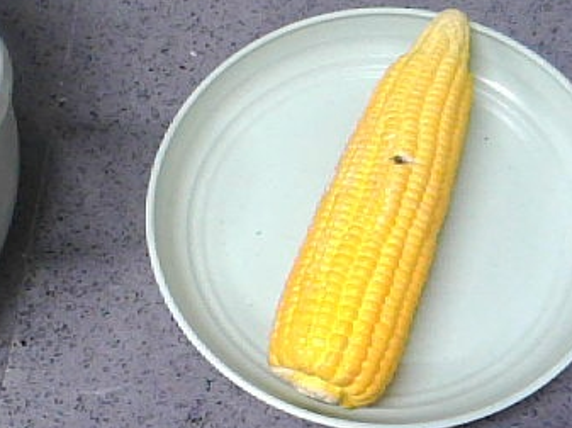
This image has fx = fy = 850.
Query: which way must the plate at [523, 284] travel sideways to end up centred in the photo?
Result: left
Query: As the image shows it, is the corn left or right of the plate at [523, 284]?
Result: left
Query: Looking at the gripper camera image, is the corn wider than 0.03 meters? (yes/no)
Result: yes
